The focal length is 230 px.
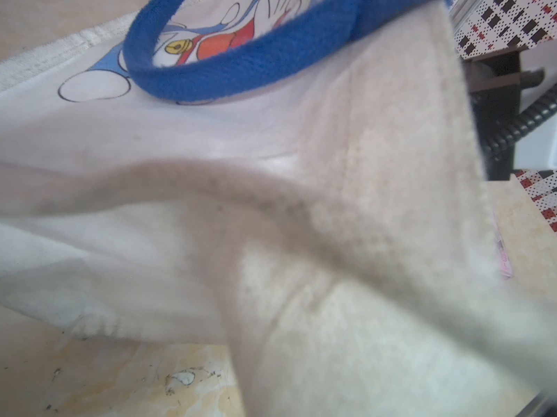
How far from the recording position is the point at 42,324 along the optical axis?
0.19 meters

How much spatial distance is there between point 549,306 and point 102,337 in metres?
0.61

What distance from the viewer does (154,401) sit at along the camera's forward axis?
0.19 metres

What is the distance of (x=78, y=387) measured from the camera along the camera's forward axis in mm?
184

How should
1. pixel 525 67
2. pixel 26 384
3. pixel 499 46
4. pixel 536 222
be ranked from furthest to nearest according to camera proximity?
pixel 499 46 > pixel 536 222 > pixel 26 384 > pixel 525 67

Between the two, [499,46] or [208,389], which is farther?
[499,46]

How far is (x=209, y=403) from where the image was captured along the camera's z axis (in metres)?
0.20

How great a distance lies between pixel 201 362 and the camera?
0.683 feet

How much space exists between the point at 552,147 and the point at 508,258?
378 mm

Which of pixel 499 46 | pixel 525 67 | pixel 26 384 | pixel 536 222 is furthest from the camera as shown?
pixel 499 46

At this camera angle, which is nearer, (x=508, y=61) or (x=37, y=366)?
(x=508, y=61)

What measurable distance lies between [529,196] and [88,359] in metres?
0.78

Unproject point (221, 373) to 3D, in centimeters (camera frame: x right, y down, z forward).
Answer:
(-4.8, 13.3, 20.8)

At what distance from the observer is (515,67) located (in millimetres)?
108

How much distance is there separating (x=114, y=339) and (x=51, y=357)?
0.120 feet

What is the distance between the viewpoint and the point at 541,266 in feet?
1.27

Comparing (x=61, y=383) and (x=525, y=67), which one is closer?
(x=525, y=67)

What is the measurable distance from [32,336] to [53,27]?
0.34 metres

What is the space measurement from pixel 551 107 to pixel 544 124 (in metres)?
0.01

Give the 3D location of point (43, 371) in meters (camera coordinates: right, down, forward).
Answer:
(-0.165, 0.108, 0.183)

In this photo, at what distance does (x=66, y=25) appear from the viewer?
0.32m

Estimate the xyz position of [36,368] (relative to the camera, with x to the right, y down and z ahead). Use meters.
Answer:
(-0.169, 0.106, 0.183)

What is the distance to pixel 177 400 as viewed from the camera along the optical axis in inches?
7.63
